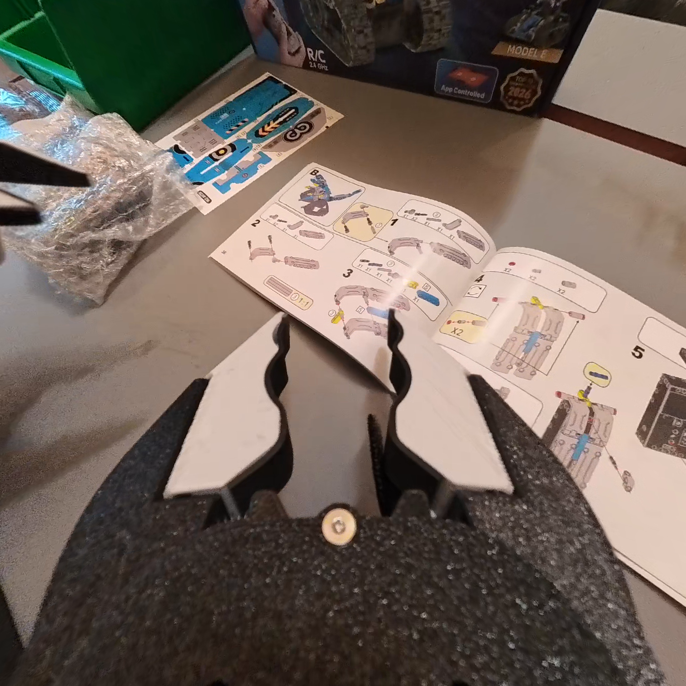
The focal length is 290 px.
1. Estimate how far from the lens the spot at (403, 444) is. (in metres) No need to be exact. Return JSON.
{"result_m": 0.07}
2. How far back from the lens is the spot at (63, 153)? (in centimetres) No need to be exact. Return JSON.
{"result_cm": 22}
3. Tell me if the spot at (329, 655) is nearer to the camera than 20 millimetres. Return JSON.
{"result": false}
